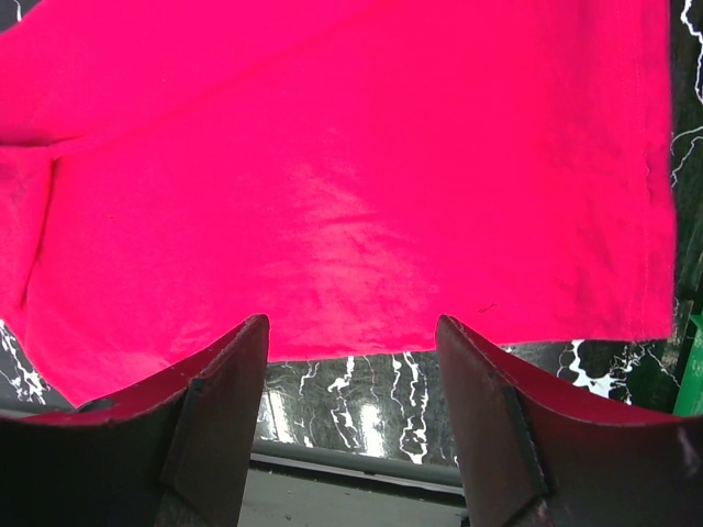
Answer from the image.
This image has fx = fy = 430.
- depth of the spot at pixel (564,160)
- Close to 256 millimeters.
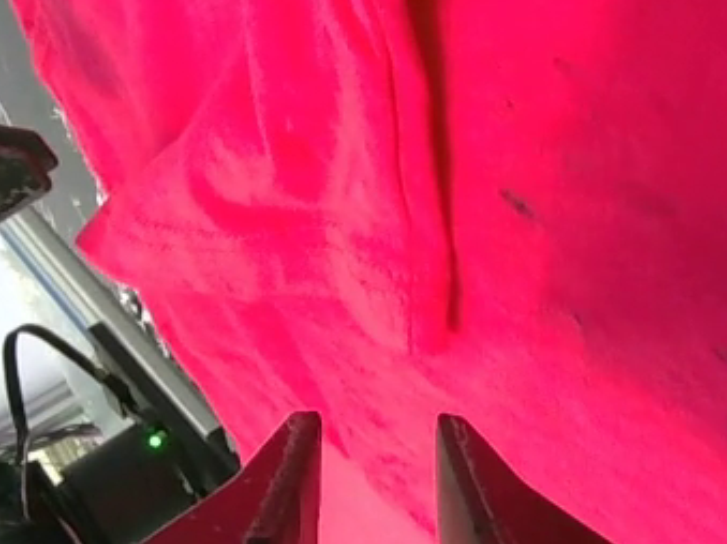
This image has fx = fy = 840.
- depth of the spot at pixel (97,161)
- Close to 319 millimeters.
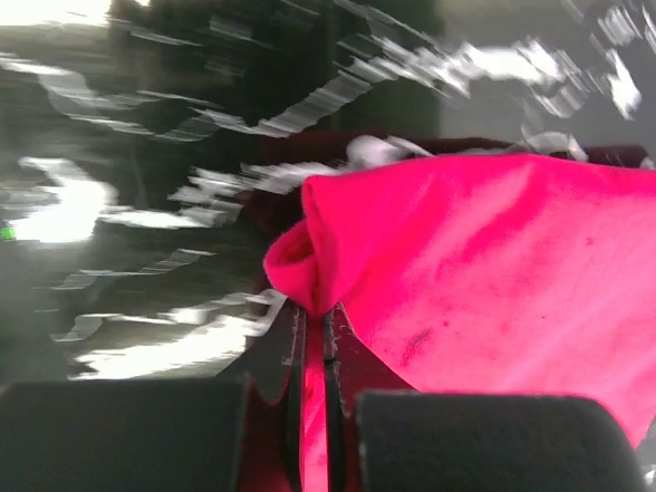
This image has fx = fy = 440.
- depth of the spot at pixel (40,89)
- Close to 124 millimeters.
